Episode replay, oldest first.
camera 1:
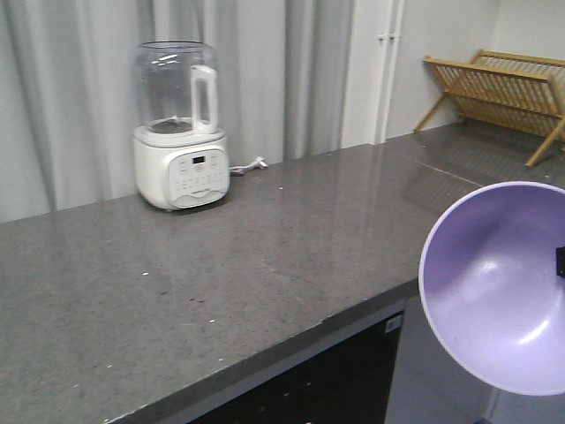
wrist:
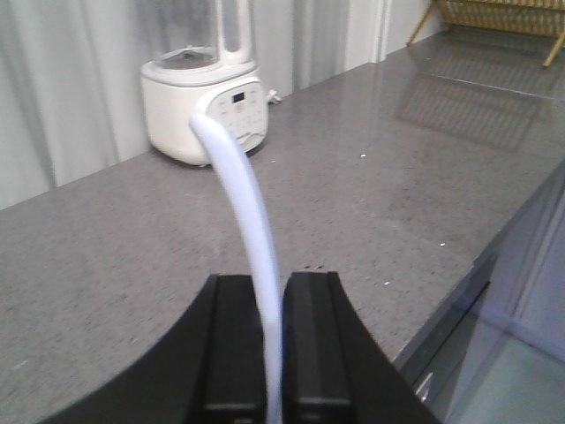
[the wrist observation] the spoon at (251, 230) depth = 100 mm.
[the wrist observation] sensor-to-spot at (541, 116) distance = 984 mm.
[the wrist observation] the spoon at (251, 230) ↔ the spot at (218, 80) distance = 696 mm.
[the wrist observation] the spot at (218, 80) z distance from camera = 759 mm.
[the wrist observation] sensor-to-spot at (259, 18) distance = 1011 mm.
